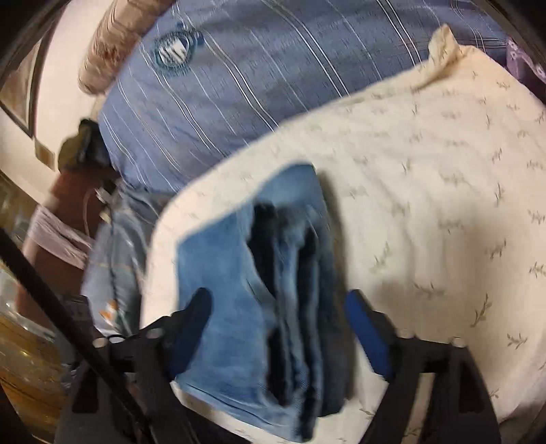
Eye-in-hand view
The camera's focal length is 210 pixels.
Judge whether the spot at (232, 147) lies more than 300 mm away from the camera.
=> Yes.
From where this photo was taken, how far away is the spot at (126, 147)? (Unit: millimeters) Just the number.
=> 501
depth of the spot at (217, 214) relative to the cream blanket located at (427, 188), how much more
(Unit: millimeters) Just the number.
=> 183
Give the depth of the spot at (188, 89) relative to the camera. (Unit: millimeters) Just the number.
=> 350
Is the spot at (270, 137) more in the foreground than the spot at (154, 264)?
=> Yes.
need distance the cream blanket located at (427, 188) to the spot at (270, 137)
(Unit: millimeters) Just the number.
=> 282
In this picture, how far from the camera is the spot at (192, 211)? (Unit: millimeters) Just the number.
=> 405
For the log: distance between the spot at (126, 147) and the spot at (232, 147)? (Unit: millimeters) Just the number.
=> 391
